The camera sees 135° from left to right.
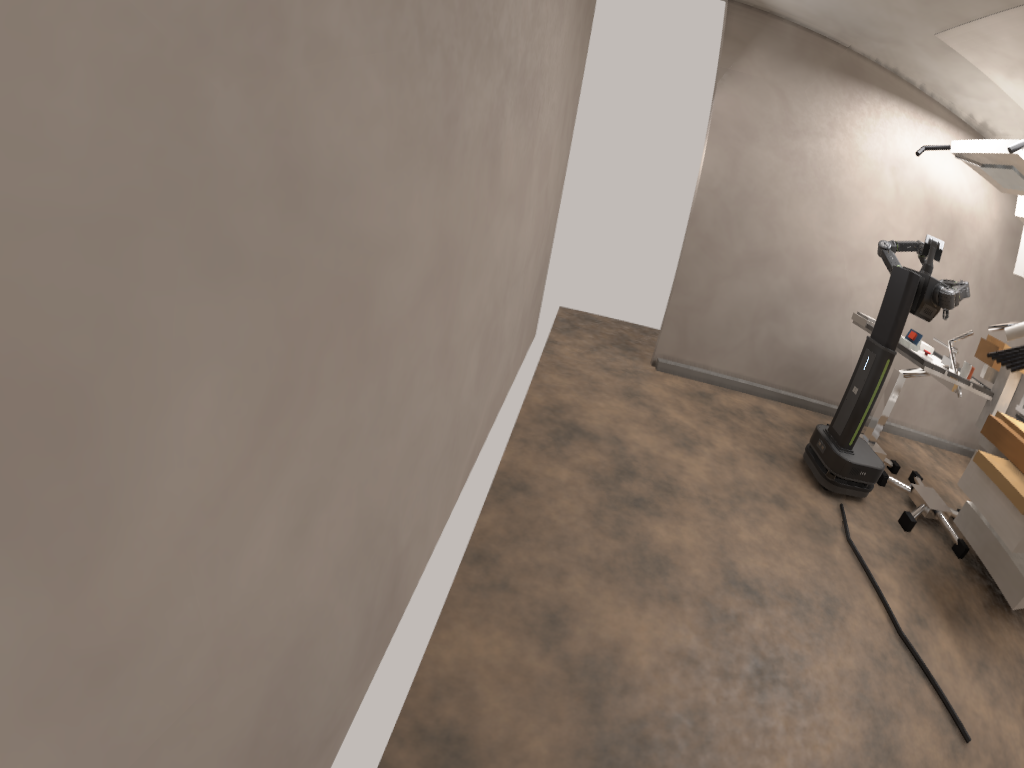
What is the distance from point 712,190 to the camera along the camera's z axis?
8.662 ft

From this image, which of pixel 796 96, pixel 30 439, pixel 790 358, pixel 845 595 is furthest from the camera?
pixel 790 358

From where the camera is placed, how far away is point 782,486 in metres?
2.00

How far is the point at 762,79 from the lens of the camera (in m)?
2.19

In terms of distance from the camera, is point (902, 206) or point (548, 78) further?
point (902, 206)

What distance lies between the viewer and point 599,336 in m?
3.71

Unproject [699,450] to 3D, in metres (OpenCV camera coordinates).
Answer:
(1.037, 0.368, 2.227)

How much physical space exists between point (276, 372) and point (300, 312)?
68 millimetres

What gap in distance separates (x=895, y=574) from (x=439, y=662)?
6.956ft

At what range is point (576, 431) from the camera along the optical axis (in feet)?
7.28

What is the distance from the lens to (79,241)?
5.92 inches

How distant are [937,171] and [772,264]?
76.20 inches

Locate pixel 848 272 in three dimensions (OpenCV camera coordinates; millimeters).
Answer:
(2636, -873, 2604)

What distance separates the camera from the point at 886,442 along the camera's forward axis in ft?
8.99

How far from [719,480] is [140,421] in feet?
7.36

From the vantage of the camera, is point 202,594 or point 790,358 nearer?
point 202,594

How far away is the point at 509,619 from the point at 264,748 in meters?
0.86

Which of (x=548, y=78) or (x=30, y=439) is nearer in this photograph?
(x=30, y=439)

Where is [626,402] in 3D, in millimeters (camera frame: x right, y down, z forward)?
(709, 115, 2621)

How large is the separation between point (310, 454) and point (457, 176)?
58.1 centimetres

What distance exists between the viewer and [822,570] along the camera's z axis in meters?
1.44

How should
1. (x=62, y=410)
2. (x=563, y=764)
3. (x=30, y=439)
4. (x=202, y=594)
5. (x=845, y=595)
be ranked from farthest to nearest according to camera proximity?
(x=845, y=595), (x=563, y=764), (x=202, y=594), (x=62, y=410), (x=30, y=439)

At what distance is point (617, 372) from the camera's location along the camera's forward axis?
3.03 meters
